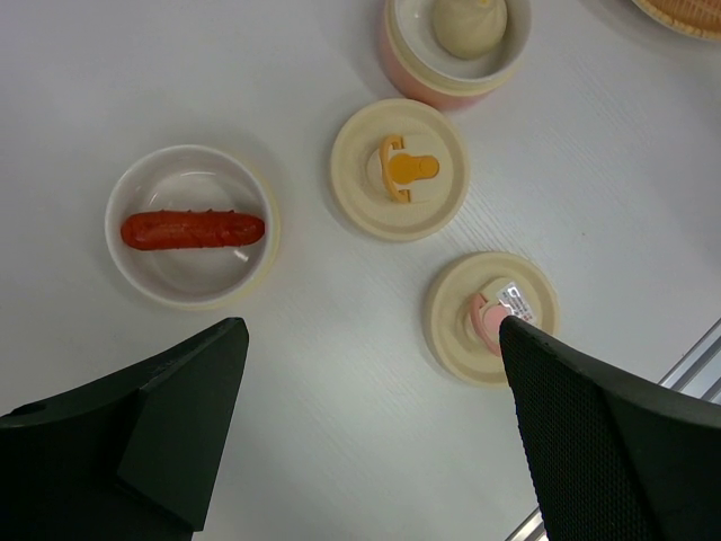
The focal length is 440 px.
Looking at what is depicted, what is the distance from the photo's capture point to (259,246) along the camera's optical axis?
0.330 m

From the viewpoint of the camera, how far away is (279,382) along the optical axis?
1.170 ft

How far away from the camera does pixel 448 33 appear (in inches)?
13.37

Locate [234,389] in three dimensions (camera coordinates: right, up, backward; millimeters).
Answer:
(-41, -37, -139)

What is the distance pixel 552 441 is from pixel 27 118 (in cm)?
40.5

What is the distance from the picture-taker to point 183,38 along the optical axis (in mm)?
345

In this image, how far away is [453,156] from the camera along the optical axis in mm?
365

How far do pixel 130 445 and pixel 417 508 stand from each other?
0.352 meters

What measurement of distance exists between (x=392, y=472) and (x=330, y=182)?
248 mm

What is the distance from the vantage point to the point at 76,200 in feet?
1.092

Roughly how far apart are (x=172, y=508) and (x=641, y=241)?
1.440 ft

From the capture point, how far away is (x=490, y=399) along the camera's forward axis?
1.262 ft

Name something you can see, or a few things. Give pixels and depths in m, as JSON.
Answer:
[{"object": "red sausage", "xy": [193, 229], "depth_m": 0.304}, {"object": "orange-handled lid", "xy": [400, 169], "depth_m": 0.352}, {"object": "white bowl", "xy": [197, 169], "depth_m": 0.327}, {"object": "cream ball", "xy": [468, 23], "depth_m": 0.333}, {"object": "table", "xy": [170, 68], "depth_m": 0.343}, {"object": "pink container", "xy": [411, 79], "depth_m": 0.338}]

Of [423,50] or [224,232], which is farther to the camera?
[423,50]

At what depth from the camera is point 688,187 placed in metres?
0.414

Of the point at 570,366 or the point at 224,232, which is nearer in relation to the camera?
the point at 570,366

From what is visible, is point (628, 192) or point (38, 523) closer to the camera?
point (38, 523)

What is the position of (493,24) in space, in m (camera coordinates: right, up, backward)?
(0.099, 0.191, -0.337)
